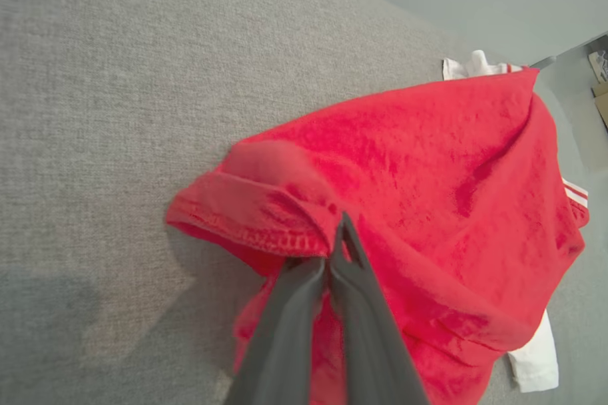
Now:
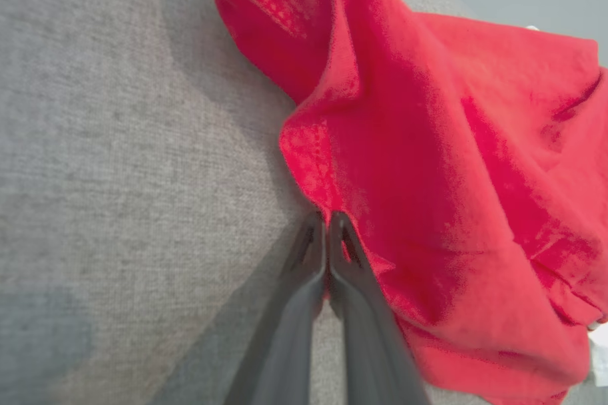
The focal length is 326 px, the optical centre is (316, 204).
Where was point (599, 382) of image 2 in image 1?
[523, 389]
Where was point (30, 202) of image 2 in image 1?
[28, 383]
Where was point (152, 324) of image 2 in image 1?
out of view
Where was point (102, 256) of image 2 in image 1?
out of view
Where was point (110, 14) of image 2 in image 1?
[58, 220]
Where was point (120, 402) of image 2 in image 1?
out of view
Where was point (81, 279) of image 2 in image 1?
out of view
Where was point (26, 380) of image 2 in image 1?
out of view
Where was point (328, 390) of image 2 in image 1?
out of view
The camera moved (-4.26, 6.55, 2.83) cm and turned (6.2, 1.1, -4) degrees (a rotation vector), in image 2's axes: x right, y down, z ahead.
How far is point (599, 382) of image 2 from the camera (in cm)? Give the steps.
Match in image 1: (523, 389)
Lens distortion: too large to triangulate
Estimated depth ≈ 21.2 cm
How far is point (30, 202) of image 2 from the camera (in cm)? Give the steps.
Match in image 1: (28, 383)
Lens distortion: too large to triangulate
Estimated depth ≈ 6.9 cm
